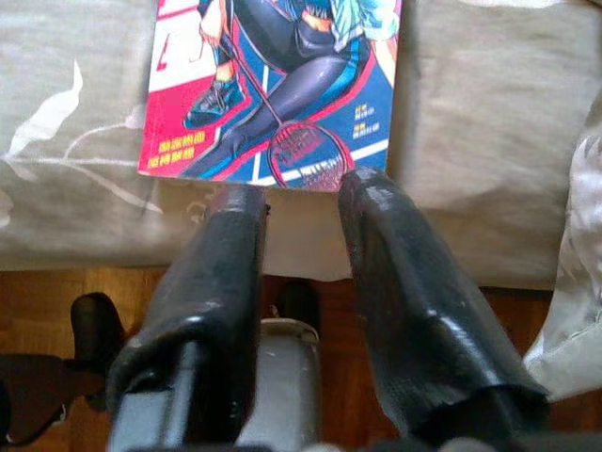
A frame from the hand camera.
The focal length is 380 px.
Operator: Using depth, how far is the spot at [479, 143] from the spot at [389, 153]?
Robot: I'd say 5.2 centimeters.
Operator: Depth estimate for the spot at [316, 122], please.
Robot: Looks like 21.0 centimeters.
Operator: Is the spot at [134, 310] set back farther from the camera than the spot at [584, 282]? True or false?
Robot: true
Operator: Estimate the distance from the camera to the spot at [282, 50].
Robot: Depth: 21.5 centimeters.
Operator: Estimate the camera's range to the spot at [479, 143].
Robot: The camera is 21.8 centimeters from the spot at [479, 143].
